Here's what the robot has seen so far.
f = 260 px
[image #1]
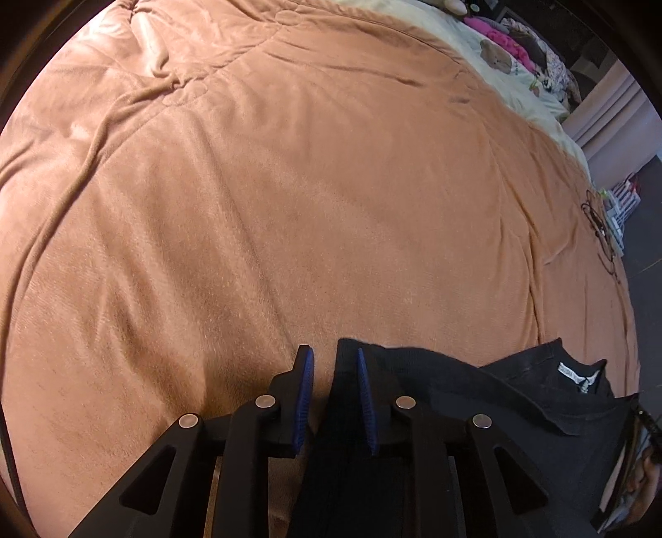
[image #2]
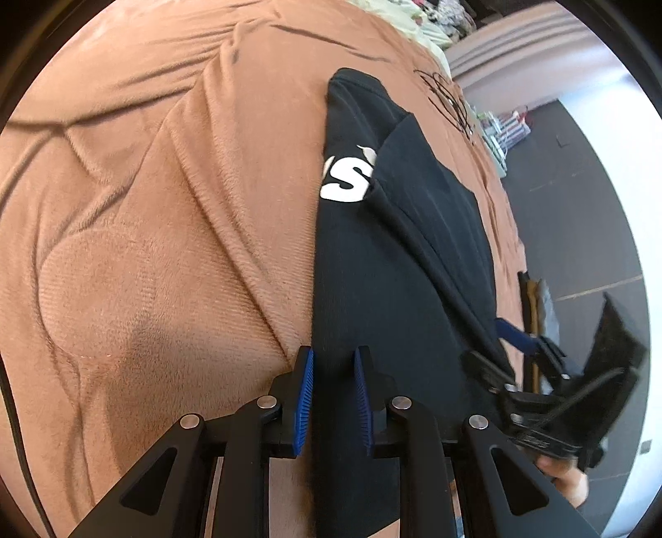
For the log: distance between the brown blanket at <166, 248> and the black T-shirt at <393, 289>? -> ~11.2 centimeters.
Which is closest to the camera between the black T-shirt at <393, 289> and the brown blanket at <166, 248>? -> The brown blanket.
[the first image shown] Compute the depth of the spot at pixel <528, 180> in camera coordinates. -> ~27.7 centimeters.
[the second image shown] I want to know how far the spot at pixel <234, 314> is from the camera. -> ~9.2 centimeters.
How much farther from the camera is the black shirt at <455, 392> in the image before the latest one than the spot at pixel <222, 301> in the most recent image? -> 3.2 centimeters.
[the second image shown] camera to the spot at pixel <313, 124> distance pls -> ~14.2 centimeters.
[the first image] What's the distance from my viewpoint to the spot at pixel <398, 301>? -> ~13.9 centimeters.
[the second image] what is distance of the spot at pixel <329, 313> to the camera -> ~11.5 centimeters.
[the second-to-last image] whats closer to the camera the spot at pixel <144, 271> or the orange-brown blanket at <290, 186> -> The spot at pixel <144, 271>.
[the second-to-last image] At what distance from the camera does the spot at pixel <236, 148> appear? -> ~15.0 centimeters.
